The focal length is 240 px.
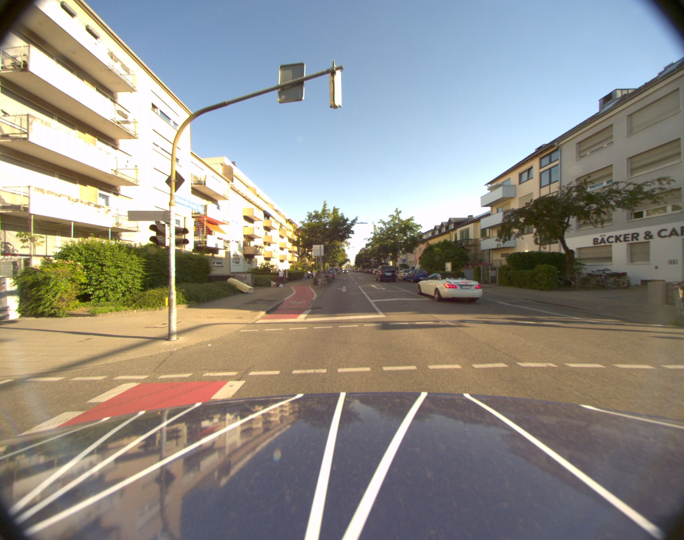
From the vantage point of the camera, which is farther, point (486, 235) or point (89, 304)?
point (486, 235)

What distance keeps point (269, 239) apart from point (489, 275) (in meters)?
33.7

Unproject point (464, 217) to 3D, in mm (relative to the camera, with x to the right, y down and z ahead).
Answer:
(21582, -9791, 42914)

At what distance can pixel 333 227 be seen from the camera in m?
27.9

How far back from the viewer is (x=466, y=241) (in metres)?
35.8

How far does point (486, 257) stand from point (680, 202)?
1939cm

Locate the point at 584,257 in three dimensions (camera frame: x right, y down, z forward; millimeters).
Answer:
(19147, -1222, 19038)

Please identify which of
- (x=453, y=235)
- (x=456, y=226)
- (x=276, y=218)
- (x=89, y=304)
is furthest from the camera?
(x=276, y=218)

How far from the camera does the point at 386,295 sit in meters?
13.7

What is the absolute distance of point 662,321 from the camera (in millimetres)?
7031

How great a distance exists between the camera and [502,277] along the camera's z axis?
18.0m

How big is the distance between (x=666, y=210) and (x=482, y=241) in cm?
1620

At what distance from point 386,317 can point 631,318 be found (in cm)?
763

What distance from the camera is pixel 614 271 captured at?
16661 millimetres

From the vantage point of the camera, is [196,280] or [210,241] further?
[210,241]

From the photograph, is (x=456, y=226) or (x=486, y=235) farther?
(x=456, y=226)

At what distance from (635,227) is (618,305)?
11.4 metres

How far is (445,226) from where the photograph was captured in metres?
46.9

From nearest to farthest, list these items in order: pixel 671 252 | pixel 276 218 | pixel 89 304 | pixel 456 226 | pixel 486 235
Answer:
pixel 89 304 → pixel 671 252 → pixel 486 235 → pixel 456 226 → pixel 276 218

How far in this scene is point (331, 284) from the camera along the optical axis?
26.6 metres

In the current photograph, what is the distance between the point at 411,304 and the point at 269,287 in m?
14.1

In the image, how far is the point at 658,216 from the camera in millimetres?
14318

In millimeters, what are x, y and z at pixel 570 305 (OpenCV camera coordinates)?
(8923, 1305, 9439)
